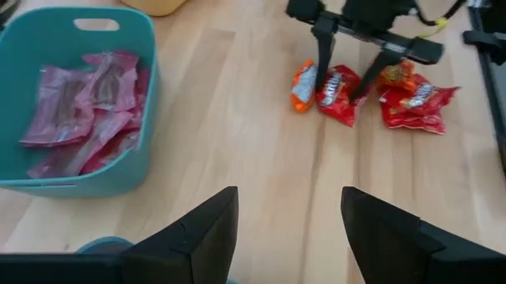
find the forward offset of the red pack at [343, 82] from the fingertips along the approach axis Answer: ~271 mm
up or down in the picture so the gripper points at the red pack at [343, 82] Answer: up
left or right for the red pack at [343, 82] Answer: right
